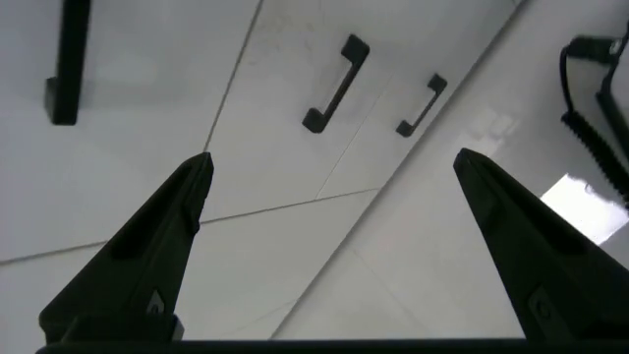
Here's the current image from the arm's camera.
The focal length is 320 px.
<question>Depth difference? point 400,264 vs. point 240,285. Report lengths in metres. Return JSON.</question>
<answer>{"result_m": 0.266}</answer>
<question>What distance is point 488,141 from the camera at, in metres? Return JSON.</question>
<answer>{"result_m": 0.609}</answer>
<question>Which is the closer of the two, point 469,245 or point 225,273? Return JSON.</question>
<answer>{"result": "point 225,273"}</answer>
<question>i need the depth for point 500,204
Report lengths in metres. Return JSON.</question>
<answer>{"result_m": 0.099}</answer>
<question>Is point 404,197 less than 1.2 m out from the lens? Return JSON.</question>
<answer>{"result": true}</answer>
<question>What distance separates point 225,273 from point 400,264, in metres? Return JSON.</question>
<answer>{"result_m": 0.452}</answer>
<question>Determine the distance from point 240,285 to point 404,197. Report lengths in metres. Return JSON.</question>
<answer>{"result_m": 0.341}</answer>
